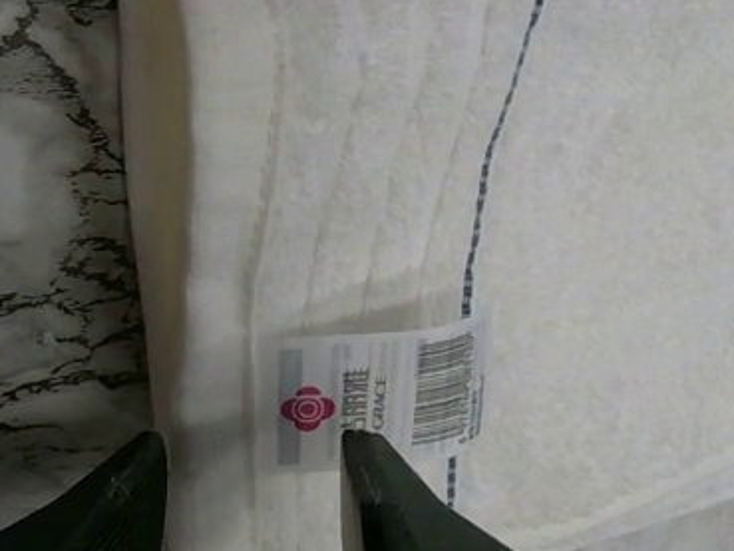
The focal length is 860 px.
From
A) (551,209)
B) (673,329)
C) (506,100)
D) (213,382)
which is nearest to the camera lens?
(213,382)

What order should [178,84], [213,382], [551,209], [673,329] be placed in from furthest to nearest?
1. [673,329]
2. [551,209]
3. [213,382]
4. [178,84]

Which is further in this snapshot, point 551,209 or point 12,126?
point 551,209

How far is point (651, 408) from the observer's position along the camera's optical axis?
9.02 inches

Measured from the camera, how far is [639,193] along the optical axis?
20.8 centimetres

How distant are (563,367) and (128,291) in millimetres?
105

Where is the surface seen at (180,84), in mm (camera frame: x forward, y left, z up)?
(122, 26, 27)

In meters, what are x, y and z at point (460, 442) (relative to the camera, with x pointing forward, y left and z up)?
(0.176, -0.019, -0.034)

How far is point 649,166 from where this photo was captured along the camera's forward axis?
0.682 feet

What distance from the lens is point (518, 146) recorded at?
17.8 cm

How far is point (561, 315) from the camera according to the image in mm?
202

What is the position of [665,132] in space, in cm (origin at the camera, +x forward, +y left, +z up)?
(20.7, -6.8, 3.2)

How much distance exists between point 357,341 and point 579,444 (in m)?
0.09

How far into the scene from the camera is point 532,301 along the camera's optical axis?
0.638 feet

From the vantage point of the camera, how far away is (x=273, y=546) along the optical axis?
165 millimetres

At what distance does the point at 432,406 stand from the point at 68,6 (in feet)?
0.31

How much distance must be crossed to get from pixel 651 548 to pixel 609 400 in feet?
0.24

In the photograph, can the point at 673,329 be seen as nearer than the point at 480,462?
No

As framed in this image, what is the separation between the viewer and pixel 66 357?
0.480ft

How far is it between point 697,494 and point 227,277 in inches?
6.97

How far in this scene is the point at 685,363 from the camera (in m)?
0.23

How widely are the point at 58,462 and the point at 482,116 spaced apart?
0.331 ft

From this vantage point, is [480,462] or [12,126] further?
[480,462]
